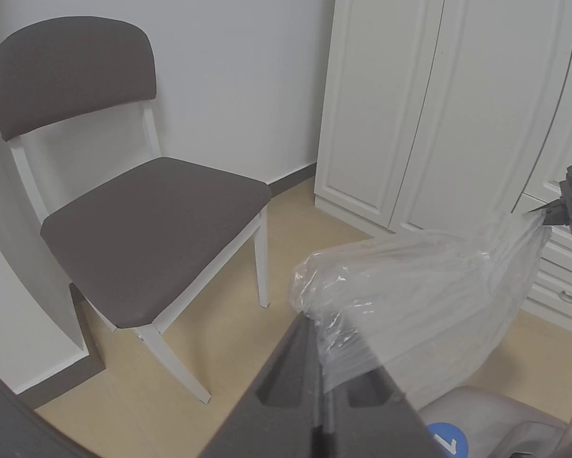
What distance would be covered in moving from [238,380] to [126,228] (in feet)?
1.553

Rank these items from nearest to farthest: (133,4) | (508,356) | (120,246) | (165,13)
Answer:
(120,246) < (133,4) < (165,13) < (508,356)

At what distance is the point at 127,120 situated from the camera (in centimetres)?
61.0

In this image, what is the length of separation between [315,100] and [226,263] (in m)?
0.917

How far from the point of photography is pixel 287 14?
2.474ft

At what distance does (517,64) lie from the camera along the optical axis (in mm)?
374

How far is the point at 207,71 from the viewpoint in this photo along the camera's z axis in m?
0.698

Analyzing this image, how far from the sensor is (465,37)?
43.4cm

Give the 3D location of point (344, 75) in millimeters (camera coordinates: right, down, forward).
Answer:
(205, -567, 770)

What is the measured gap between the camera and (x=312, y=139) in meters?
1.314

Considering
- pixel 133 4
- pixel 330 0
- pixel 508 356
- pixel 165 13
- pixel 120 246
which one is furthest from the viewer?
pixel 330 0

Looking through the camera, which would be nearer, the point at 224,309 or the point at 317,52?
the point at 224,309

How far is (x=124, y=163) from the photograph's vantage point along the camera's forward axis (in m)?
0.670

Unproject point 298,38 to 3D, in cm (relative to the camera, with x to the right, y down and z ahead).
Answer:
(3.1, -81.9, 86.1)

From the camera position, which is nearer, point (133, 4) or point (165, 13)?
point (133, 4)

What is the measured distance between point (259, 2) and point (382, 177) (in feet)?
2.684

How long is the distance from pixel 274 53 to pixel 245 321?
39.12 inches

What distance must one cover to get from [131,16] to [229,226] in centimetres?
63.1

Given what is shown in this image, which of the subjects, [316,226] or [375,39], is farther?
[316,226]

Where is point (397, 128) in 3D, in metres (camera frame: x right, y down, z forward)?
(0.383, -0.342, 0.734)

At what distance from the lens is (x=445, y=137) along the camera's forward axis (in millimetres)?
634

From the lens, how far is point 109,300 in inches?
11.38

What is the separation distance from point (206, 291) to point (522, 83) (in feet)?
3.835
